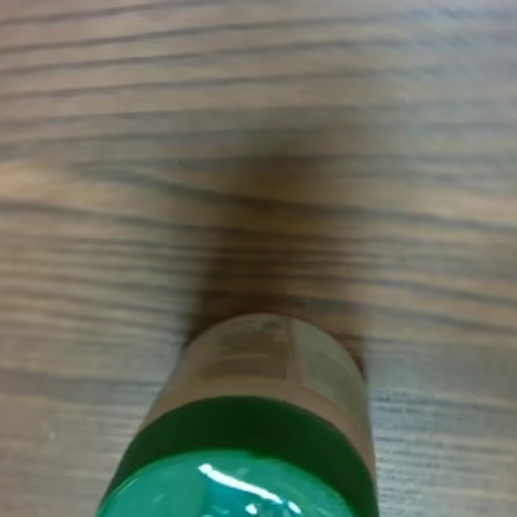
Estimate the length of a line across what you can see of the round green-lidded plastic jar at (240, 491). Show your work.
Real size ≈ 5.6 cm
Edge pixels: (108, 491), (374, 491)
Size in the image = 374 − 108 = 266 px
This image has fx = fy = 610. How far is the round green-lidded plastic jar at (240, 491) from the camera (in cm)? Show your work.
Distance from the camera = focal length × real size ÷ size in the image = 610 × 5.6 ÷ 266 = 12.8 cm
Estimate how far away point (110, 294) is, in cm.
20.1
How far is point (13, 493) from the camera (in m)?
0.235
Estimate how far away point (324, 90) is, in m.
0.172
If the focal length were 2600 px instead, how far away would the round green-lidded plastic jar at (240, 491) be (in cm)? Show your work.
Distance from the camera = focal length × real size ÷ size in the image = 2600 × 5.6 ÷ 266 = 54.7 cm
